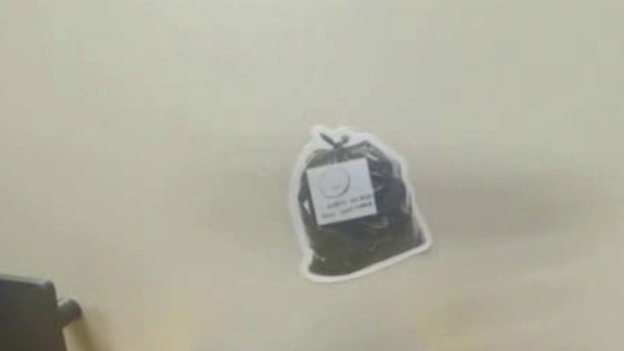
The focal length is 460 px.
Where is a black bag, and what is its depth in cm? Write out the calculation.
Position in the image: (355, 244)
Opposite edges: (300, 216), (404, 178)
Apparent size = √((404 - 300)² + (216 - 178)²) = 111 px
Physical size ≈ 3.7 cm
Depth = focal length × physical size / apparent size = 460 × 3.7 / 111 = 15.3 cm
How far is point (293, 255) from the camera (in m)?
0.154
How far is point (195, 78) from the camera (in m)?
0.156
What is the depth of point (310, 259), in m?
0.153
